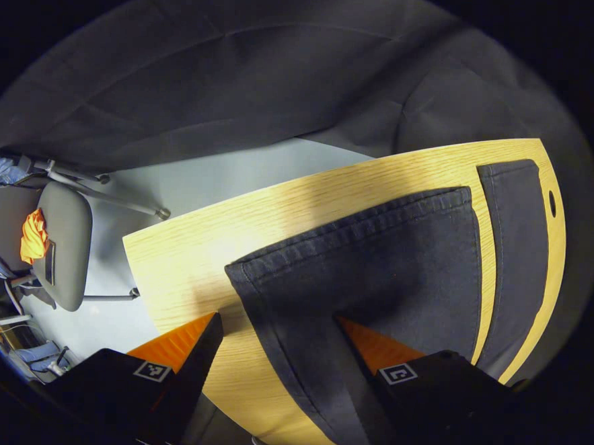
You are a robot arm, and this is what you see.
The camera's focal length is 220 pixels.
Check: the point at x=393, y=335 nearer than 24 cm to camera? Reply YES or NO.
YES.
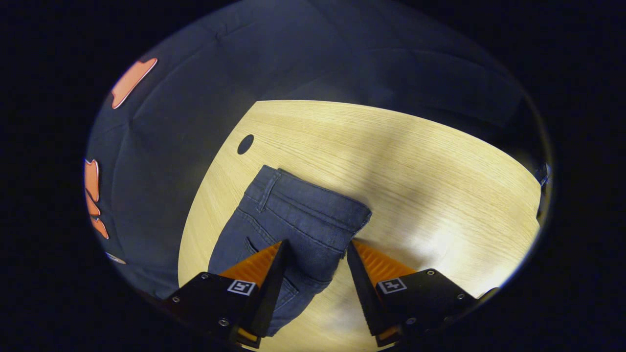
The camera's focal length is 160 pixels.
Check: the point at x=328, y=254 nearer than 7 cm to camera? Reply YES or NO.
NO.
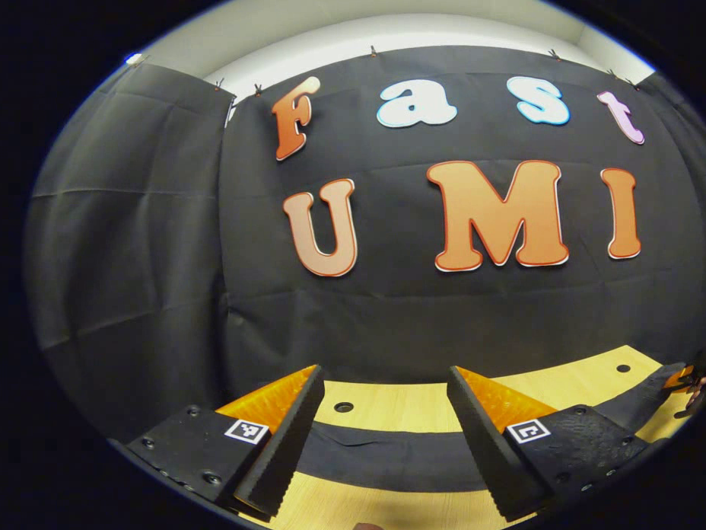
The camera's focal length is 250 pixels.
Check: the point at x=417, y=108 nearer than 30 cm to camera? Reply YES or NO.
NO.
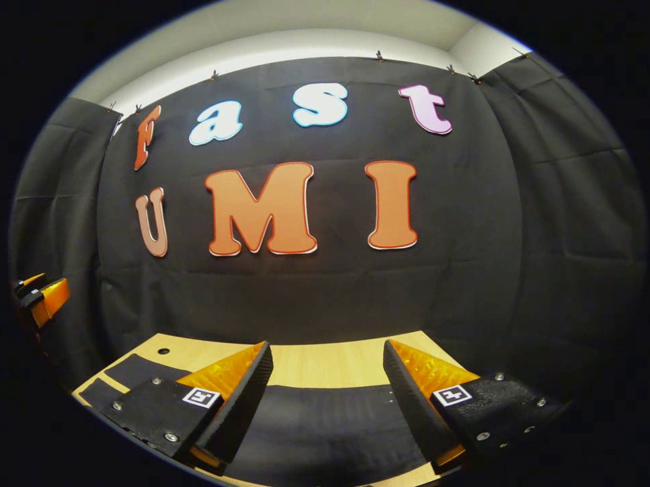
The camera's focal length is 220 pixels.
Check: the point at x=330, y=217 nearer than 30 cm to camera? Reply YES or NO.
NO.
